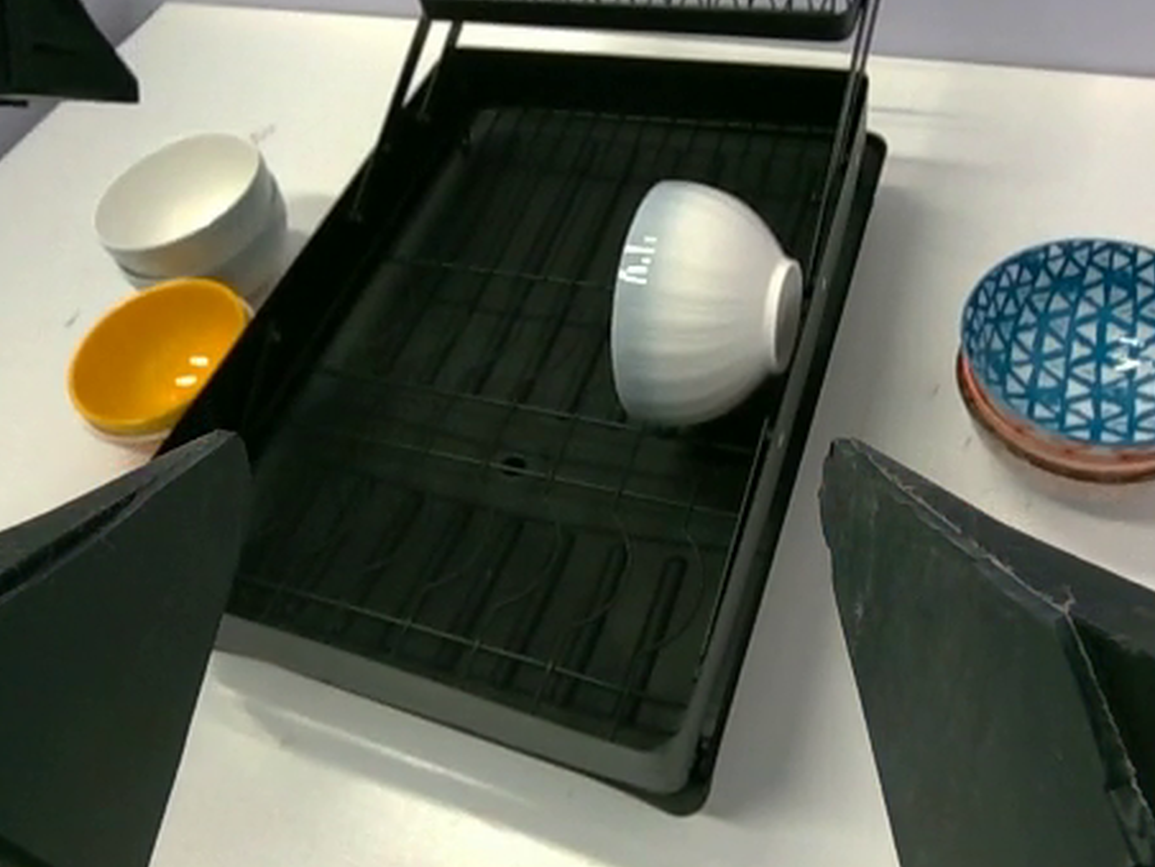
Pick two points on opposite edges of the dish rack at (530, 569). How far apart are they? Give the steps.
Actual size: about 29.9 cm
Opposite edges: (346, 192), (836, 329)
Size in the image = sqrt((836 - 346)^2 + (329 - 192)^2) = 509 px
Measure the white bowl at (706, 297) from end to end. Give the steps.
Actual size: about 10.7 cm
Opposite edges: (692, 423), (721, 192)
Size in the image = sqrt((721 - 692)^2 + (423 - 192)^2) = 233 px
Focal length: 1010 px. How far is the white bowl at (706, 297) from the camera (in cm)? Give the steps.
Distance from the camera = focal length * actual size / size in the image = 1010 * 10.7 / 233 = 46.4 cm
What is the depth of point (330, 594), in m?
0.514
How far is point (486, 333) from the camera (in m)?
0.610
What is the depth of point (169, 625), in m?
0.122
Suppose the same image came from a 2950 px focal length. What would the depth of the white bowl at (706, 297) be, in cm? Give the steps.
Distance from the camera = focal length * actual size / size in the image = 2950 * 10.7 / 233 = 135.5 cm
